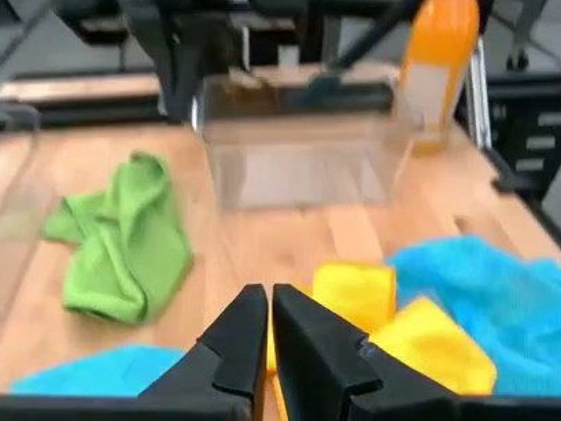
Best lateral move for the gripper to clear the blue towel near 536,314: left.
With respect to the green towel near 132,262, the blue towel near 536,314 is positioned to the right in the frame.
